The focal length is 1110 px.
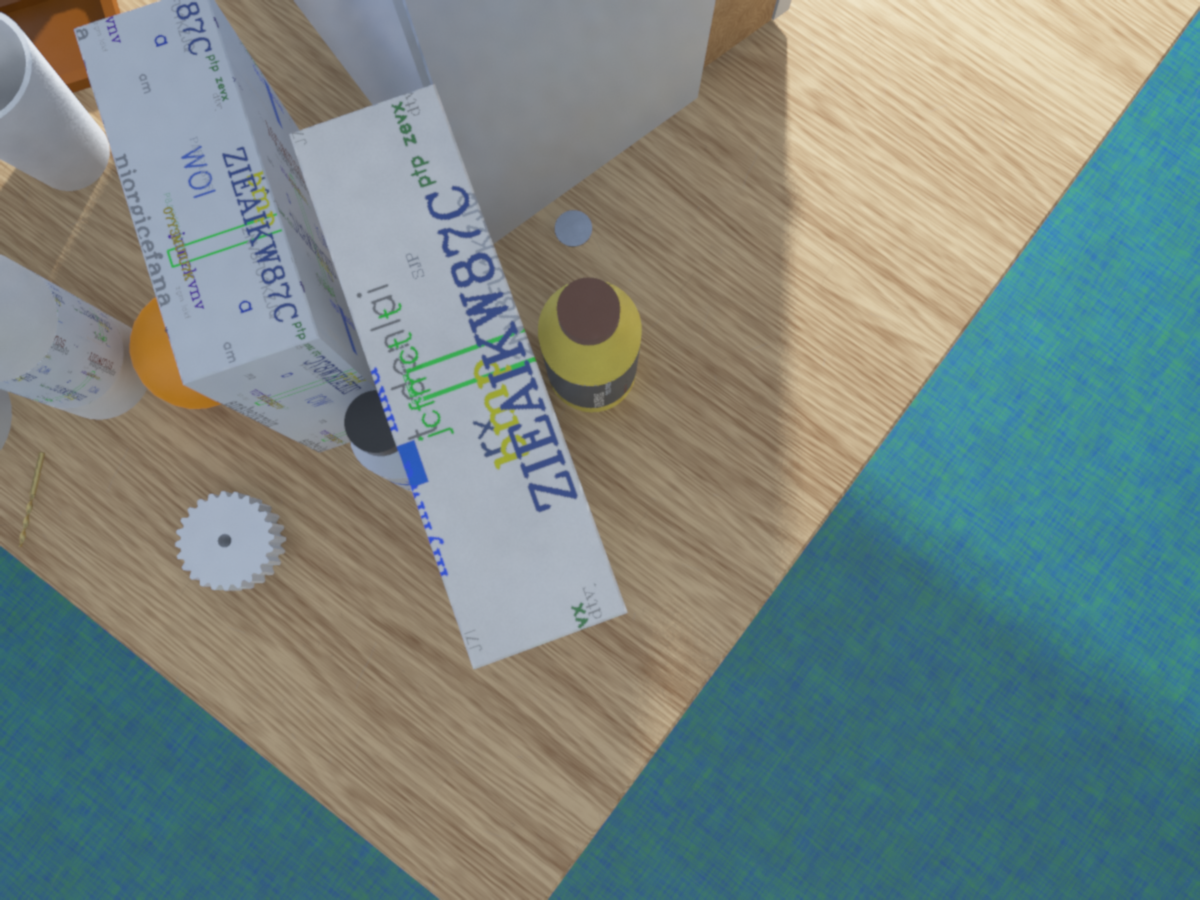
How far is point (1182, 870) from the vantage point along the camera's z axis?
123.4 centimetres

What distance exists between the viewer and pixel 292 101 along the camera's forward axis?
68.3cm

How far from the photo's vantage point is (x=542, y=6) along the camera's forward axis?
1.507 ft

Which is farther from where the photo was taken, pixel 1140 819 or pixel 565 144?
pixel 1140 819

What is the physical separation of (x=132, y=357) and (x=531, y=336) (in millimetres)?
223

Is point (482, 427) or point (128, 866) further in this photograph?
point (128, 866)

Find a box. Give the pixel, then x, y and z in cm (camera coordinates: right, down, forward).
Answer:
(226, 219), at (-15.1, -9.3, 45.1)

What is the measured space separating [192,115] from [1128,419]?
1.157 metres

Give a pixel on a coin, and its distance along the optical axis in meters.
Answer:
[573,228], 0.669 meters

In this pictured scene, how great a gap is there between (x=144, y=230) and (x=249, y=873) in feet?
3.244

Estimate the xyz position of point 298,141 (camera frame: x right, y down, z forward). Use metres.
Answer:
(-0.106, -0.109, 0.393)

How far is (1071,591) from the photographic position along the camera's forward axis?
50.20 inches

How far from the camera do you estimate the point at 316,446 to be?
2.083 feet

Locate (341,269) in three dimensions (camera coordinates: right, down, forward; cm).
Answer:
(-9.0, -6.3, 38.7)

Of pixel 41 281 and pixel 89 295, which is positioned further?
pixel 89 295

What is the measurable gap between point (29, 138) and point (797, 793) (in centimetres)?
100.3

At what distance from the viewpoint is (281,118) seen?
555 millimetres

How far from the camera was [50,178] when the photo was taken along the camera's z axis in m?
0.650

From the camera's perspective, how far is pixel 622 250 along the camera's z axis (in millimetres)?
670
